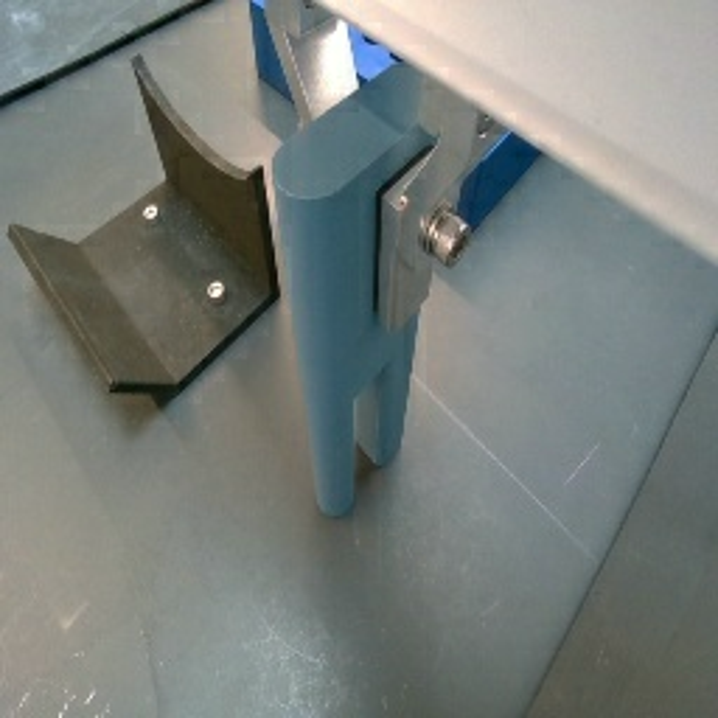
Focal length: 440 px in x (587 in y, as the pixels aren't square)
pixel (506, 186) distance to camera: 31.8 cm
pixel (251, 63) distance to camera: 40.0 cm
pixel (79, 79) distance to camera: 38.7 cm
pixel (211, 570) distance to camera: 20.8 cm
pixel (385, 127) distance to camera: 11.8 cm
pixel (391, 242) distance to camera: 12.4 cm
